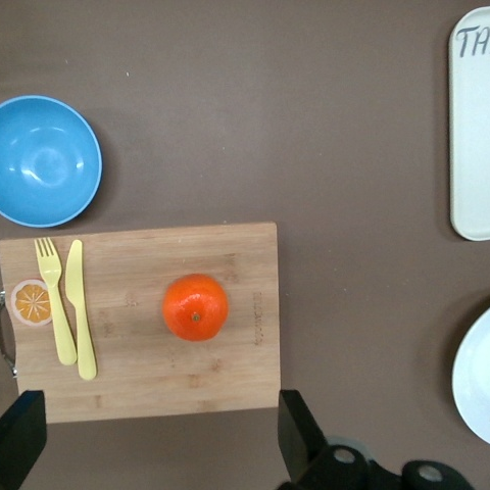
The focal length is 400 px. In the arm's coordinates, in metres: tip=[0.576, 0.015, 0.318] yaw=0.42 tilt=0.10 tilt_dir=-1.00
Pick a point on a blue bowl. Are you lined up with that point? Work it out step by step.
Blue bowl: pixel (36, 152)
Going straight down, the gripper lands at: (175, 252)
Gap right in the picture: about -0.153 m
Gap up in the picture: about 0.120 m
Picture right, in the arm's axes = (cos(yaw), sin(yaw)) = (cos(0.42), sin(0.42)) = (0.913, 0.408)
Picture up, in the arm's axes = (-sin(yaw), cos(yaw)) = (-0.408, 0.913)
Move = gap right * picture right + gap up * picture up = -0.153 * (0.913, 0.408) + 0.120 * (-0.408, 0.913) = (-0.189, 0.047) m
Target = tip + move = (0.576, 0.015) + (-0.189, 0.047) = (0.387, 0.062) m
Length of the move = sqrt((-0.189)^2 + 0.047^2) = 0.195 m
Lined up (within 0.02 m)? 0.195 >= 0.02, so no
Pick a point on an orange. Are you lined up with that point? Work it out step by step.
Orange: pixel (195, 303)
Going straight down, the gripper lands at: (175, 252)
Gap right in the picture: about 0.022 m
Gap up in the picture: about -0.044 m
Picture right, in the arm's axes = (cos(yaw), sin(yaw)) = (cos(0.42), sin(0.42)) = (0.913, 0.408)
Picture up, in the arm's axes = (-sin(yaw), cos(yaw)) = (-0.408, 0.913)
Move = gap right * picture right + gap up * picture up = 0.022 * (0.913, 0.408) + (-0.044) * (-0.408, 0.913) = (0.038, -0.031) m
Target = tip + move = (0.576, 0.015) + (0.038, -0.031) = (0.614, -0.016) m
Length of the move = sqrt(0.038^2 + (-0.031)^2) = 0.049 m
Lined up (within 0.02 m)? 0.049 >= 0.02, so no
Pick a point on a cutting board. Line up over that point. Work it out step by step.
Cutting board: pixel (154, 373)
Going straight down, the gripper lands at: (175, 252)
Gap right in the picture: about -0.029 m
Gap up in the picture: about -0.150 m
Picture right, in the arm's axes = (cos(yaw), sin(yaw)) = (cos(0.42), sin(0.42)) = (0.913, 0.408)
Picture up, in the arm's axes = (-sin(yaw), cos(yaw)) = (-0.408, 0.913)
Move = gap right * picture right + gap up * picture up = -0.029 * (0.913, 0.408) + (-0.150) * (-0.408, 0.913) = (0.035, -0.149) m
Target = tip + move = (0.576, 0.015) + (0.035, -0.149) = (0.611, -0.134) m
Length of the move = sqrt(0.035^2 + (-0.149)^2) = 0.153 m
Already lined up (within 0.02 m)? 0.153 >= 0.02, so no
